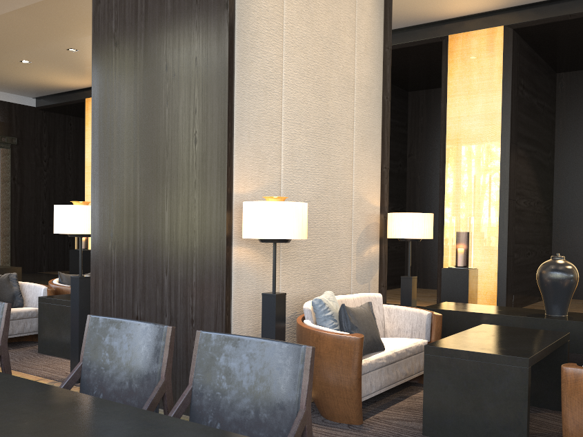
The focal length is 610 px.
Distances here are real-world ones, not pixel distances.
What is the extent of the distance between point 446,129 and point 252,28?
6.11 metres

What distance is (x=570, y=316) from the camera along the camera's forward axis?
474 centimetres

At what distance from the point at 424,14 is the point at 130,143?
21.0 feet

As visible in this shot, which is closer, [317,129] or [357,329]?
[357,329]

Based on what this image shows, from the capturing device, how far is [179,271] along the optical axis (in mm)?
3815

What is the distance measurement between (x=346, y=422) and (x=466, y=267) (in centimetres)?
547

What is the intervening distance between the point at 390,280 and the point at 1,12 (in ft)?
26.8

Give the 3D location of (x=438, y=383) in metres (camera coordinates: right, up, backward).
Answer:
(0.82, -0.93, -3.36)

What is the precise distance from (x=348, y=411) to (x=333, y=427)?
13 cm

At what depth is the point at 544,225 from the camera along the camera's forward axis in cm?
1067

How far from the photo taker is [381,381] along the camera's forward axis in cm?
393

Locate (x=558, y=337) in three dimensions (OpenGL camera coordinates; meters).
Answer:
(1.66, -0.74, -3.74)

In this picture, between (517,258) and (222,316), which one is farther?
(517,258)

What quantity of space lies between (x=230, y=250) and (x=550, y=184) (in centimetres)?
890

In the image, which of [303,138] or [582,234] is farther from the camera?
[582,234]

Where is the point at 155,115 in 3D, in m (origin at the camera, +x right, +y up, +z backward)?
(-0.87, 0.66, -3.97)

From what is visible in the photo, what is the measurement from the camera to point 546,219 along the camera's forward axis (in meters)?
10.7

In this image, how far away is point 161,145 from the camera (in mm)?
3927

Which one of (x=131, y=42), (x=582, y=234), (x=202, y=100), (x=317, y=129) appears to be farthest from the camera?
(x=582, y=234)

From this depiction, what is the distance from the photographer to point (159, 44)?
3.96 meters

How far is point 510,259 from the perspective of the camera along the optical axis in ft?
29.5

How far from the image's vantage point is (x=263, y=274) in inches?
154

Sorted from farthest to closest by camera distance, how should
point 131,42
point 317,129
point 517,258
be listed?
point 517,258, point 317,129, point 131,42
